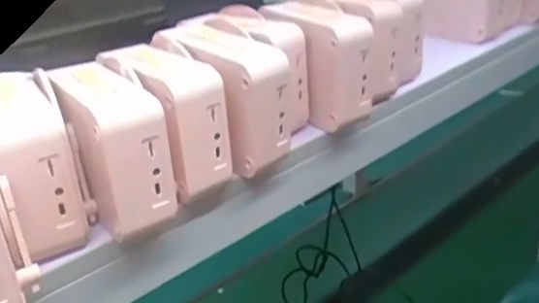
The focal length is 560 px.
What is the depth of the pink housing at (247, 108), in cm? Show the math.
Endpoints: (159, 30), (254, 175)
Physical size ≈ 14.2 cm
Size in the image = √((254 − 159)² + (175 − 30)²) = 173 px
Depth = focal length × physical size ÷ size in the image = 560 × 14.2 ÷ 173 = 46.0 cm
